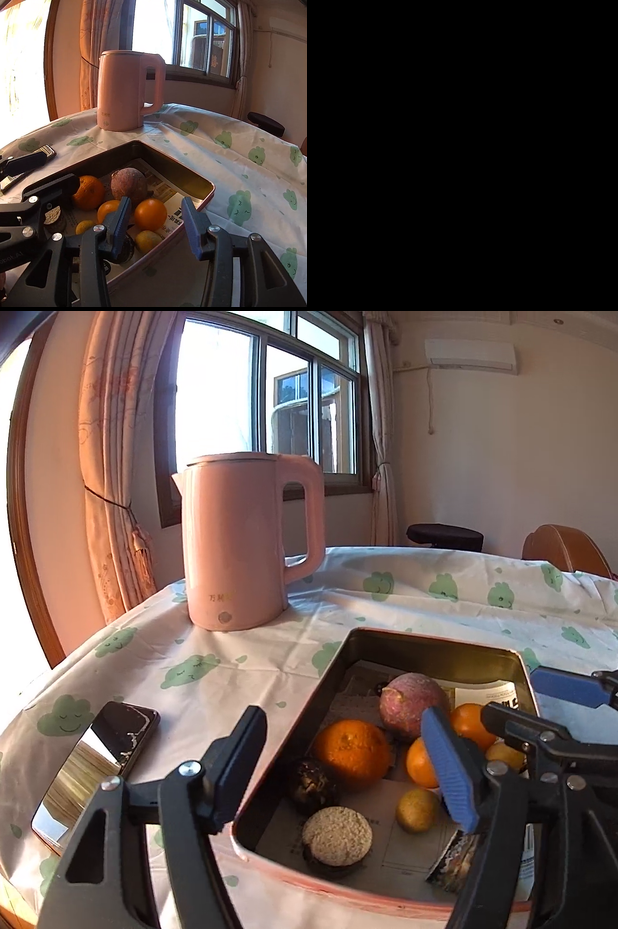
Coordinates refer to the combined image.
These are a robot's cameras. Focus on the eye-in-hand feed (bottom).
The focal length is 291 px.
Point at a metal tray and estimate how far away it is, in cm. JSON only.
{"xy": [427, 646], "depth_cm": 24.0}
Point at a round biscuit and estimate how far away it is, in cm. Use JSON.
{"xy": [337, 837], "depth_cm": 11.1}
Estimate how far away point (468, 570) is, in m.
0.41
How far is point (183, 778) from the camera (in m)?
0.07
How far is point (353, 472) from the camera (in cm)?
203.2
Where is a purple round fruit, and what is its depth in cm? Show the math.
Position in the image: (413, 706)
Opposite edges: (384, 724), (438, 683)
Size in pixels = sqrt((438 - 384)^2 + (724 - 683)^2) = 68 px
Physical size: about 4.4 cm
Depth = focal length * physical size / size in pixels = 291 * 4.4 / 68 = 18.8 cm
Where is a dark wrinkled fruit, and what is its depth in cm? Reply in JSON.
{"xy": [312, 779], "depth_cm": 13.3}
